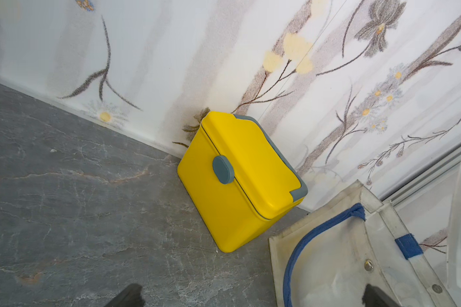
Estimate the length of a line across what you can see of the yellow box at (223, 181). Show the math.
Real span ≈ 19.2 cm
Edges: (195, 204), (273, 143)
Span in the image = √((273 − 195)² + (204 − 143)²) = 99 px
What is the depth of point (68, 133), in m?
0.365
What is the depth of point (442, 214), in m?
0.669
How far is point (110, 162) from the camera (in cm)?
38.1
